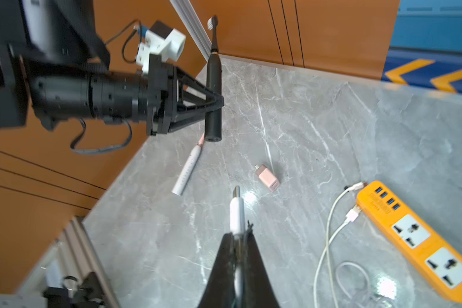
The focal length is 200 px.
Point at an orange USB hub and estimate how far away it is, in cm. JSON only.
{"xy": [456, 279], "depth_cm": 25.8}
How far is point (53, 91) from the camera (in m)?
0.195
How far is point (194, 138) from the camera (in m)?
0.607
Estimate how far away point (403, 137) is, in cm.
39.2
